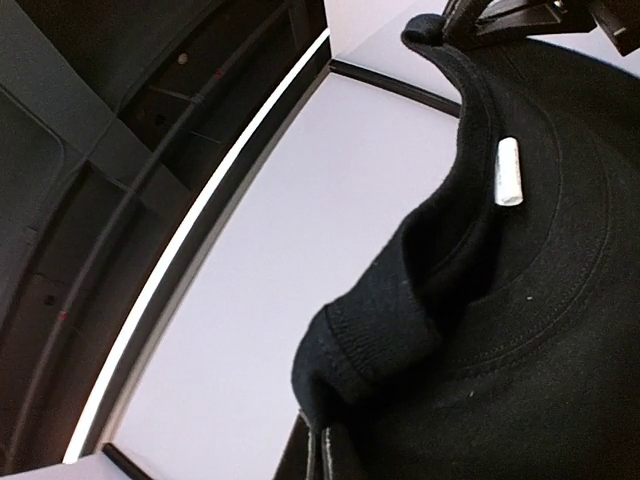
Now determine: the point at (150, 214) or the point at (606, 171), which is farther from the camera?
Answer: point at (150, 214)
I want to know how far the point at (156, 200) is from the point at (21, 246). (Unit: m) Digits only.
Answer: 1.46
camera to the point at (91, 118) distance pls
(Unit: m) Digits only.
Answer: 2.16
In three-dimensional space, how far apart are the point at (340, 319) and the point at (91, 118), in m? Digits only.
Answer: 2.84
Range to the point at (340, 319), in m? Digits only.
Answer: 0.10
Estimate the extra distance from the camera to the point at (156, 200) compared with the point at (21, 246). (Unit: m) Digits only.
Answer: 1.17
